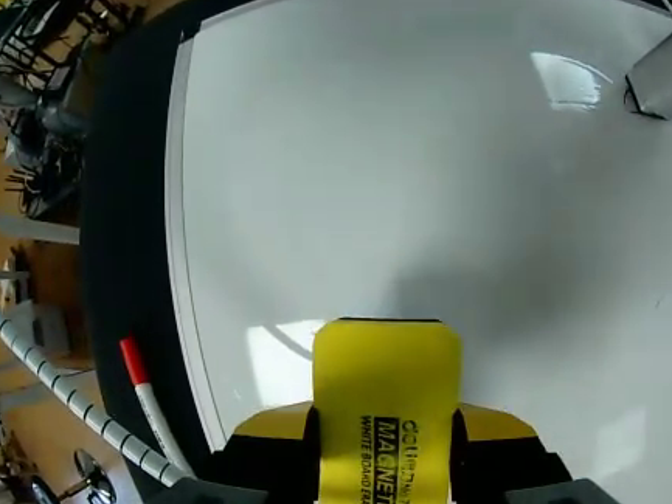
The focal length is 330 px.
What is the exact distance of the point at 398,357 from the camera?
0.312 ft

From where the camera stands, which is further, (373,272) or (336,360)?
(373,272)

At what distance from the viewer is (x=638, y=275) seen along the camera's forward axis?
0.15 m

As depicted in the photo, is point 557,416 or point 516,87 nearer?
point 557,416

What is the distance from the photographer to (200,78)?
22.9 cm

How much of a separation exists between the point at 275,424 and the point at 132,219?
0.22 meters

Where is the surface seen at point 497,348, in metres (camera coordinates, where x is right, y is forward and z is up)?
(0.094, 0.171, -0.057)

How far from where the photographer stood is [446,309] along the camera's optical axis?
17.9 centimetres

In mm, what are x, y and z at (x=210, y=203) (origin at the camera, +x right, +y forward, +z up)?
(-88, 214, 33)

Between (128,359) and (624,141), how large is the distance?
41.8 centimetres

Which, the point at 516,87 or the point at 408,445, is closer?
the point at 408,445

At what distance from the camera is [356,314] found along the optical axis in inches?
7.41

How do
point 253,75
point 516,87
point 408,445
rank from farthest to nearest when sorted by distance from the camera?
point 253,75
point 516,87
point 408,445

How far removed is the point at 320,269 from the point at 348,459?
0.12 meters

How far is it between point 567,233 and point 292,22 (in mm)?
259

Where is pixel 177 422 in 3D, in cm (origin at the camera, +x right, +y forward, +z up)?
(-13.0, 21.2, -13.0)

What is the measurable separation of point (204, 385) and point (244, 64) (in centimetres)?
24.0

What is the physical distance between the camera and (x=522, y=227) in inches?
6.84

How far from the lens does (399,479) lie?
8.8 cm

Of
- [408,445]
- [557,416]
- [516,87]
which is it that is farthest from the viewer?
[516,87]

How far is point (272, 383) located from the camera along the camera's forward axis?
0.639ft

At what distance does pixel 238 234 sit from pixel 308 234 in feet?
0.16

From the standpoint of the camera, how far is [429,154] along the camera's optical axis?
18.8 cm
